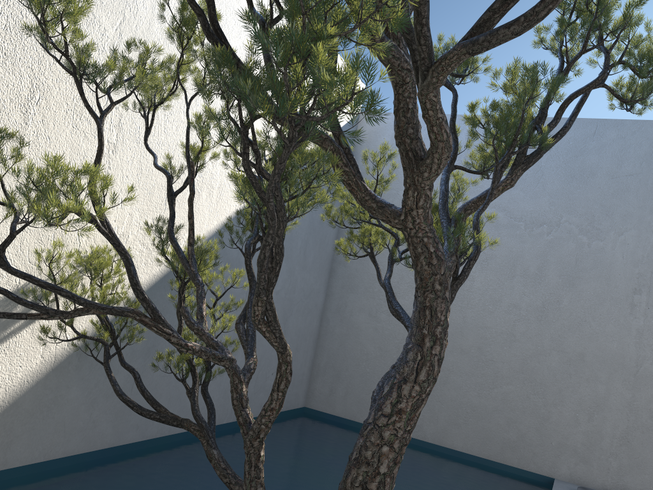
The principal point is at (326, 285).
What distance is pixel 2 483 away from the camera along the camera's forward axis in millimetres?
2464

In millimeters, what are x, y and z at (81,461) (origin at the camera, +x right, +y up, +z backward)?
(-1250, -897, -2883)

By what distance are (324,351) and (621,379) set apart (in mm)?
2385

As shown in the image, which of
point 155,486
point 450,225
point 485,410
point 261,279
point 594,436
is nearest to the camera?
point 261,279

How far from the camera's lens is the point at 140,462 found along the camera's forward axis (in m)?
3.04

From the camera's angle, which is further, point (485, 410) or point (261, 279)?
point (485, 410)

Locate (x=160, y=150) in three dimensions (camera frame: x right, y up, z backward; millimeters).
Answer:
(-891, 724, -3025)

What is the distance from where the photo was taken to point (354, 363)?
4974mm

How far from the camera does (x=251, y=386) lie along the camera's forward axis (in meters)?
4.25

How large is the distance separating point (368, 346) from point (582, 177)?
219 centimetres

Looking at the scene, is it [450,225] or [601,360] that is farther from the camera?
[601,360]

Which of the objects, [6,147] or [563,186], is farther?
[563,186]

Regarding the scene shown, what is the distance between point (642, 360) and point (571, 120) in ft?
8.58

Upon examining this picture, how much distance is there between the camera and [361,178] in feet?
6.22

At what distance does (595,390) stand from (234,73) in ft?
12.2

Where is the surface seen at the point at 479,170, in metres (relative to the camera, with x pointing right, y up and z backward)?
(0.64, 0.48, -2.35)

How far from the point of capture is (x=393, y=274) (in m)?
4.91

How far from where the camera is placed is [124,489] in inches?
104

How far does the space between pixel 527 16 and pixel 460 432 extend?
3.96 meters

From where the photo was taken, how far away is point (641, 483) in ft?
13.1

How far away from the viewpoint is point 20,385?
2493 mm

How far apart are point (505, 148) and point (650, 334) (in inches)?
106

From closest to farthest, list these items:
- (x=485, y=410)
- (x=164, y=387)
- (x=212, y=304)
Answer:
1. (x=164, y=387)
2. (x=212, y=304)
3. (x=485, y=410)
